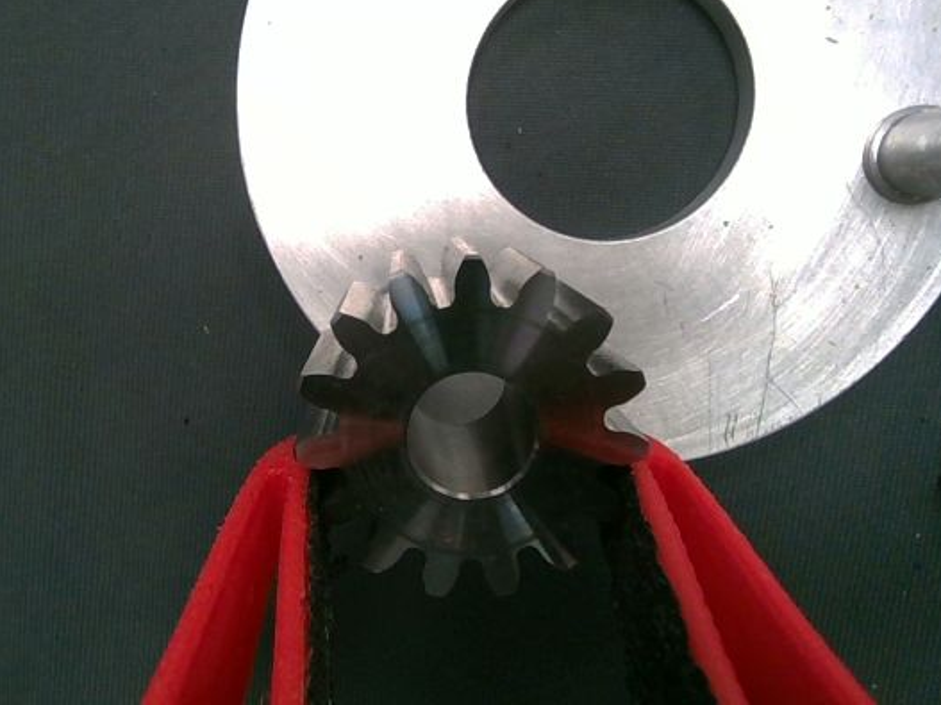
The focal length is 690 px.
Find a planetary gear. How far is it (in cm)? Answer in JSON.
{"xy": [470, 436], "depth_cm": 9.0}
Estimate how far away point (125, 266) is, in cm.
14.4
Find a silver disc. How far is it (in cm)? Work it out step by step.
Pixel: (341, 116)
Endpoints: (241, 153), (861, 153)
Apparent size = 861 - 241 = 620 px
Real size ≈ 11.7 cm
Distance from the camera = focal length × real size / apparent size = 690 × 11.7 / 620 = 13.0 cm
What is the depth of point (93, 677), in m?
0.155
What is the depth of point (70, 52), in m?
0.141
